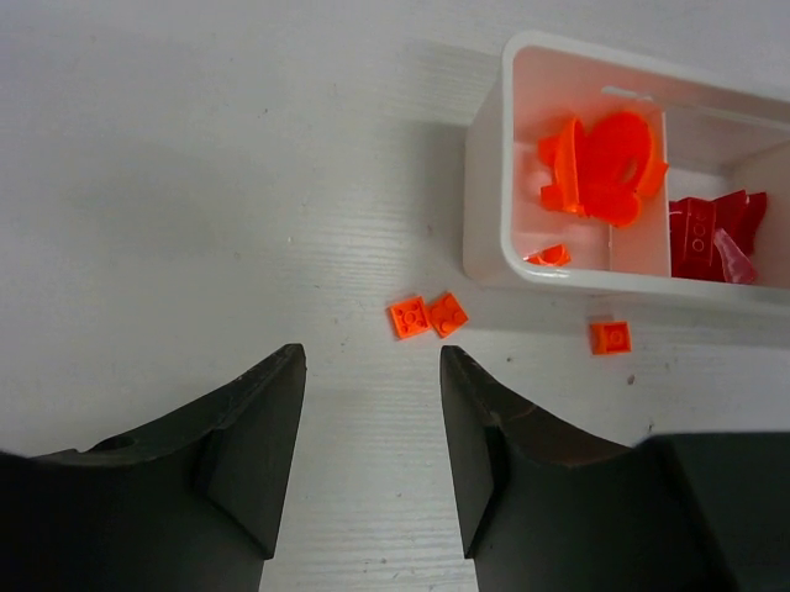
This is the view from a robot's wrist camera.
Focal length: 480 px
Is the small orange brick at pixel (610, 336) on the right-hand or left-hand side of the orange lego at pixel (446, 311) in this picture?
right

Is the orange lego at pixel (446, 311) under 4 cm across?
Yes

